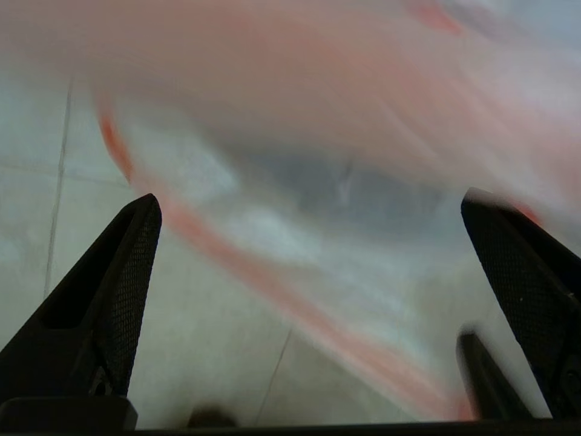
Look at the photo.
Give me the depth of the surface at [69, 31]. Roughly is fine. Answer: Around 0.33 m.
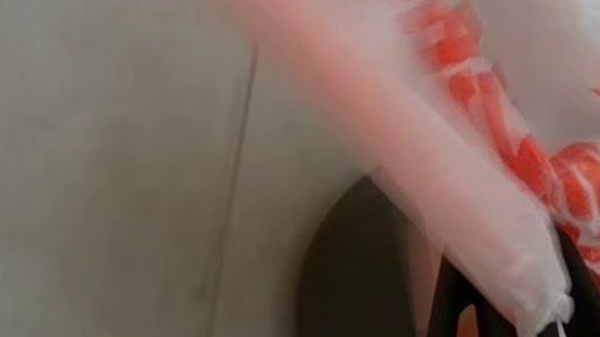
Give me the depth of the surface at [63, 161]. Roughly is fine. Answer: Around 0.39 m.
